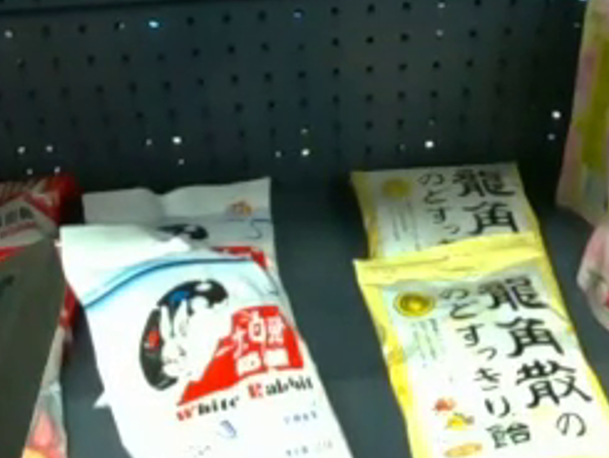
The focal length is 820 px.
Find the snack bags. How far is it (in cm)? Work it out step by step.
Pixel: (224, 372)
Edges: (102, 389), (302, 339)
Apparent size = sqrt((302 - 102)^2 + (389 - 339)^2) = 206 px
Physical size ≈ 11.8 cm
Depth = focal length * physical size / apparent size = 820 * 11.8 / 206 = 47.0 cm
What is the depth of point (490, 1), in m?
0.536
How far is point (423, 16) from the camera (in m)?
0.539
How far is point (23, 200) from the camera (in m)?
0.577
